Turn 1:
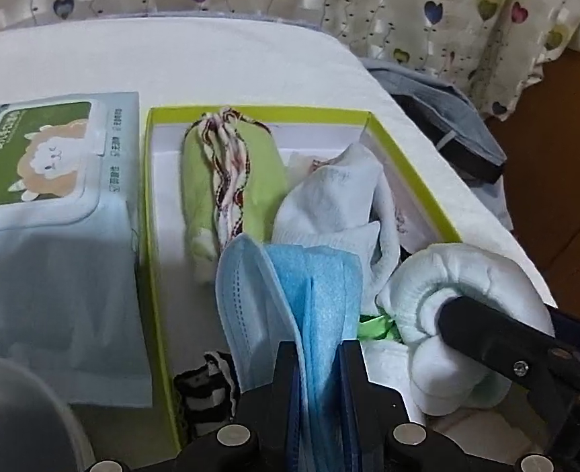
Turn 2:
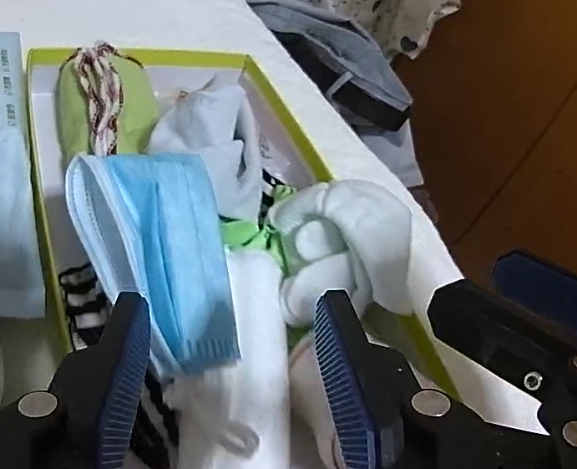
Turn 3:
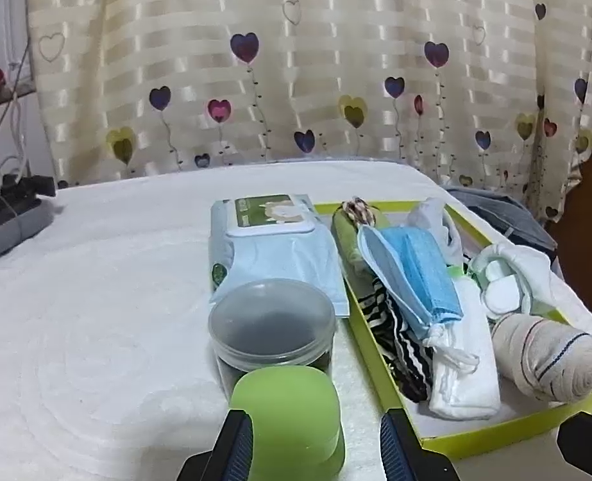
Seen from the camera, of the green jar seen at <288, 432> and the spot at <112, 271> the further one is the spot at <112, 271>.
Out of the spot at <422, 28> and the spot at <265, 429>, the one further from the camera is the spot at <422, 28>.
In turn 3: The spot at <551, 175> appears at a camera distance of 89 centimeters.
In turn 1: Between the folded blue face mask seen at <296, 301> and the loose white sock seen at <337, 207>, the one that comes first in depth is the folded blue face mask.
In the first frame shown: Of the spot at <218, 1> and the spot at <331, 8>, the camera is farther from the spot at <331, 8>.
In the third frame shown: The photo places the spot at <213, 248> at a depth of 32 centimeters.
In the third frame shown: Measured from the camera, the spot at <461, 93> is 84 centimeters away.
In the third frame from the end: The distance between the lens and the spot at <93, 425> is 14 centimeters.
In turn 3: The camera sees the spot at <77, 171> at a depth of 64 centimeters.
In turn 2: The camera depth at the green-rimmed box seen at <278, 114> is 31 centimeters.
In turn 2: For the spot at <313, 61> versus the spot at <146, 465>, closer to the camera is the spot at <146, 465>.
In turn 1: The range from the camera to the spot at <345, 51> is 43 centimeters.
